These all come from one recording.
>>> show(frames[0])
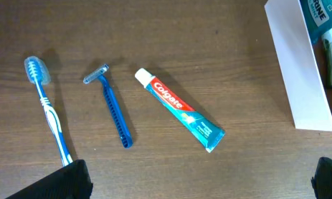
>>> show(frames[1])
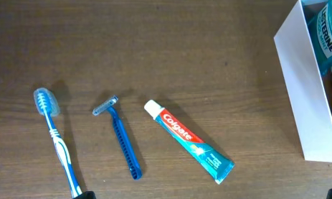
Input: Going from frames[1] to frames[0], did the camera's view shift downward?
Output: yes
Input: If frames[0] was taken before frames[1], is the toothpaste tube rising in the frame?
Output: no
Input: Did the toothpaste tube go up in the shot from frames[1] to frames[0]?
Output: yes
